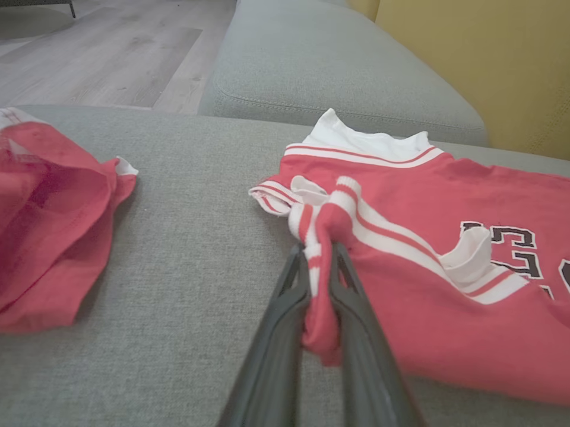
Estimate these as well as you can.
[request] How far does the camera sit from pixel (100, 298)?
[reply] 0.156 m
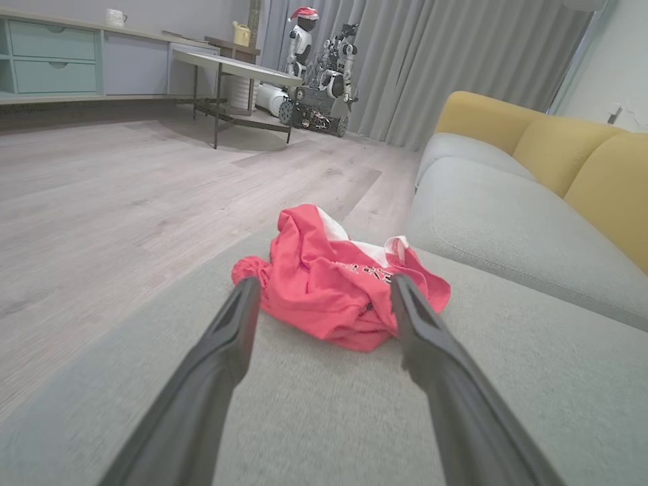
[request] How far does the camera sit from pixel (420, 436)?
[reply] 0.220 m
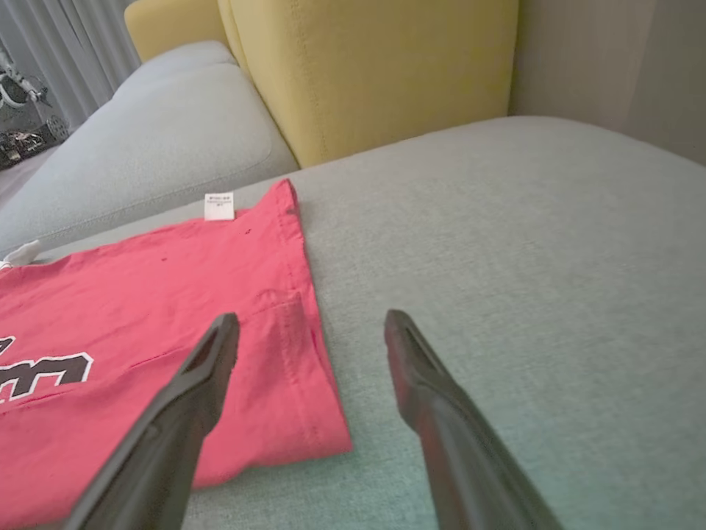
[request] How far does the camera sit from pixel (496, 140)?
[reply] 0.384 m
